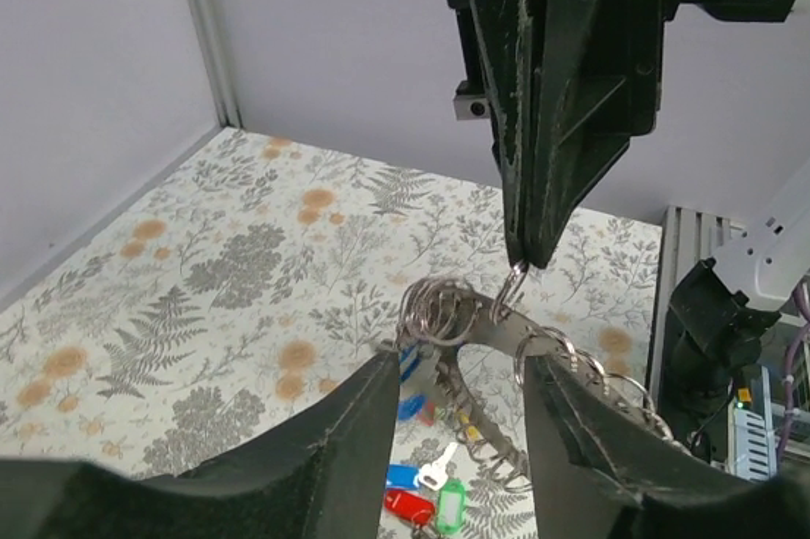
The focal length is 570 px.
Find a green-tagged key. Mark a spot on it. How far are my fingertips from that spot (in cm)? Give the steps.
Where the fingertips would meet: at (457, 364), depth ≈ 14.9 cm
Green-tagged key: at (450, 508), depth ≈ 50.4 cm
Forward = object depth - fingertip depth = 50.4 - 14.9 = 35.5 cm
Right of the fingertips ≈ -1.5 cm
Down from the fingertips ≈ 17.3 cm
Straight-line distance = √(forward² + right² + down²) = √(35.5² + (-1.5)² + 17.3²) = 39.5 cm
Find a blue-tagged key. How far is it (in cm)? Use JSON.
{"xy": [402, 476], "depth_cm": 52.0}
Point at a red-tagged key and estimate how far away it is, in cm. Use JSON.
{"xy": [407, 506], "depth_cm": 50.1}
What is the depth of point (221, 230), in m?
0.746
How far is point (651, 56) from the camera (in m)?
0.192
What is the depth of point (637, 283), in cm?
72.8
